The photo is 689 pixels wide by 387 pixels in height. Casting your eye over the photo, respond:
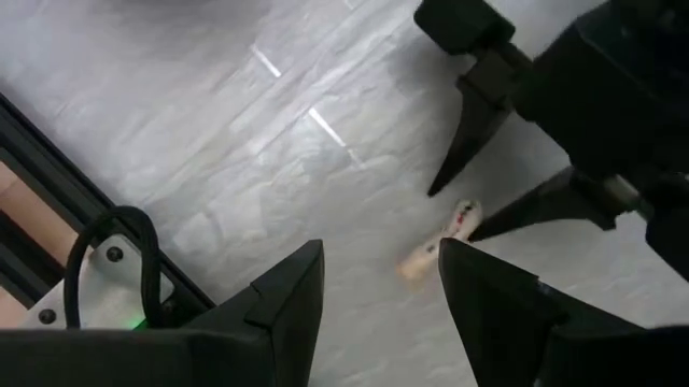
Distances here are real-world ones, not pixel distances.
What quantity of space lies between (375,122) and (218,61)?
0.108 m

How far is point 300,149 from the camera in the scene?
0.752 ft

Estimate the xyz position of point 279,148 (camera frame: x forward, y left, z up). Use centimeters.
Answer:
(22.8, 4.4, 3.2)

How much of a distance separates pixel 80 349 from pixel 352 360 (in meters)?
0.233

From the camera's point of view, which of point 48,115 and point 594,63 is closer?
point 594,63

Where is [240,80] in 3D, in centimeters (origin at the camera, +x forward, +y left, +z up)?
(22.3, 6.8, 7.5)

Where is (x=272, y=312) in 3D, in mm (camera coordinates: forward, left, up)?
(62, 13, -21)

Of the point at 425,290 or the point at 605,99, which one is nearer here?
the point at 605,99

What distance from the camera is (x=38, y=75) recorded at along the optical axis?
215mm

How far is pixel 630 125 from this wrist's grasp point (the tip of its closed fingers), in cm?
9.1

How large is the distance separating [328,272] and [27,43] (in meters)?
0.236

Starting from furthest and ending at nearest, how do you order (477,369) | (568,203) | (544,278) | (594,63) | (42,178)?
(544,278)
(42,178)
(568,203)
(594,63)
(477,369)

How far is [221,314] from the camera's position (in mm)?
61

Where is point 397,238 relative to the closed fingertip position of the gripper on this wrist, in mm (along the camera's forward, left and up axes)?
(129, -24, -9)

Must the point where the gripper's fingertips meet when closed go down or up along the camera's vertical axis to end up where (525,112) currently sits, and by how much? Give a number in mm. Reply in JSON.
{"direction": "up", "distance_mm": 52}

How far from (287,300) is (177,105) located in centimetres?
19.8

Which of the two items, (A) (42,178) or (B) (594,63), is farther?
(A) (42,178)

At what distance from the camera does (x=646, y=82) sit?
10.6 cm

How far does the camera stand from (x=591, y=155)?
0.403 ft

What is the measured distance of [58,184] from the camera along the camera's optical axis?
0.210 metres

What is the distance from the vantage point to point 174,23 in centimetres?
21.7

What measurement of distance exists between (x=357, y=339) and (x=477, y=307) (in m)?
0.181

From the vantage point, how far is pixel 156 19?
0.216 metres

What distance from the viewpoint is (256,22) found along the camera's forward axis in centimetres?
22.0

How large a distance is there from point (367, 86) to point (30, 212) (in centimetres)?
22.6

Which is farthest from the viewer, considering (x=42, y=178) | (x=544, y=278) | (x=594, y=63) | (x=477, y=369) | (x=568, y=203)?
(x=544, y=278)

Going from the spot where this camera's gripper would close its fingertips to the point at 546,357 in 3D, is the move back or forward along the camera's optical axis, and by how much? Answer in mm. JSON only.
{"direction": "back", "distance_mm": 53}
